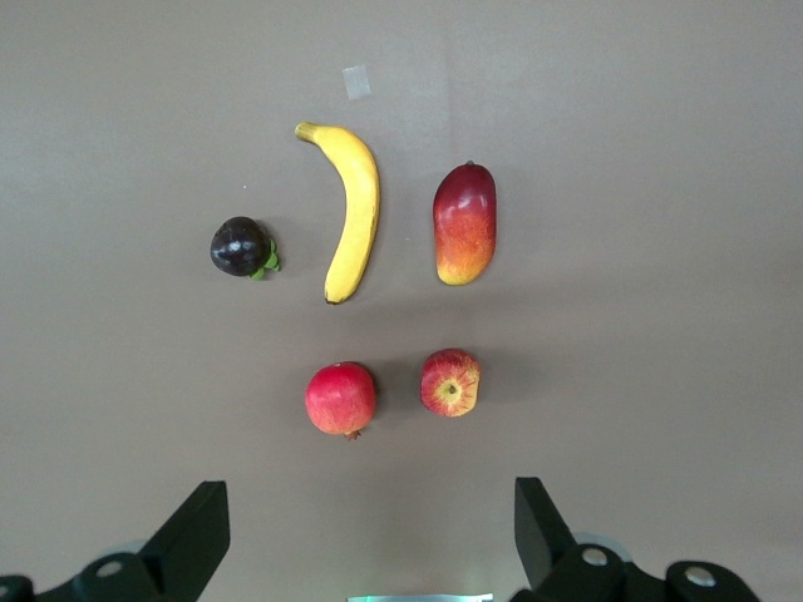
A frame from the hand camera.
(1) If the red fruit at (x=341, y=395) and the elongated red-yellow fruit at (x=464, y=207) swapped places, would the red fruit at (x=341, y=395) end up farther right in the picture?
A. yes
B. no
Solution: A.
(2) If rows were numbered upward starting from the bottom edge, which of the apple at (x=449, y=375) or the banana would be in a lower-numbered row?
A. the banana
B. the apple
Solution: B.
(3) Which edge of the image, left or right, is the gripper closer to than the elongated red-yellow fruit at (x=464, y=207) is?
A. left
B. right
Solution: A.
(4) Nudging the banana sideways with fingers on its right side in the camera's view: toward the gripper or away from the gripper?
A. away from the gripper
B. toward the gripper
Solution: A.
